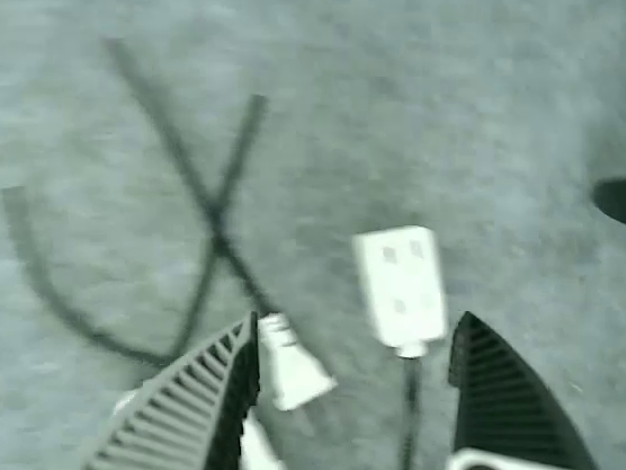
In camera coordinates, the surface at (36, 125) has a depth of 19.9 cm.
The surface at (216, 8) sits 21.3 cm from the camera.
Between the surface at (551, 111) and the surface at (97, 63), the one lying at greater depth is the surface at (551, 111).
